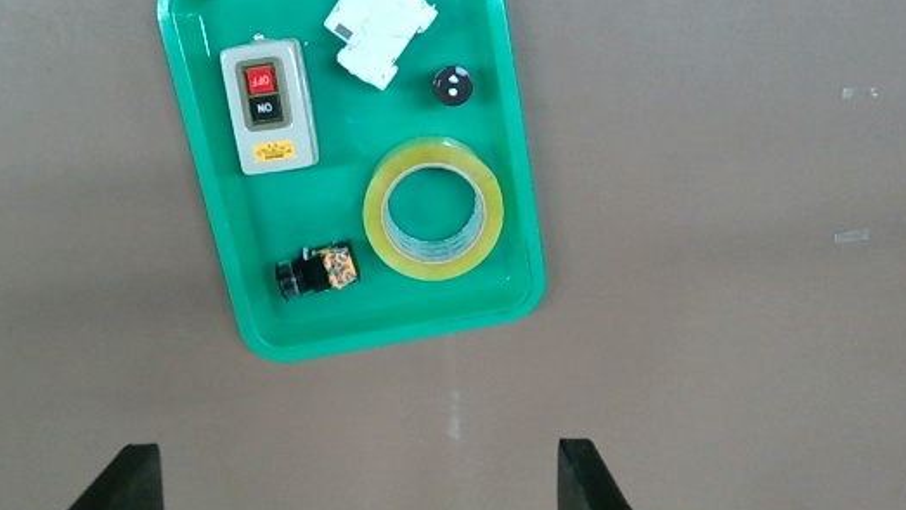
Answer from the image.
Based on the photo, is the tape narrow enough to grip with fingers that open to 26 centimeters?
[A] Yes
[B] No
A

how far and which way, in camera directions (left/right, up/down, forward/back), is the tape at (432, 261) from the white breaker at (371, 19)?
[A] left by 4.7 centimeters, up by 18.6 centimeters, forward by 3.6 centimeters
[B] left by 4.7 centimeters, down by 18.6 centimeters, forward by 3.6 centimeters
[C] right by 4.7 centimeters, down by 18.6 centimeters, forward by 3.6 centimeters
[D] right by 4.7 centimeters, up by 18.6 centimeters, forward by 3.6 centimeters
C

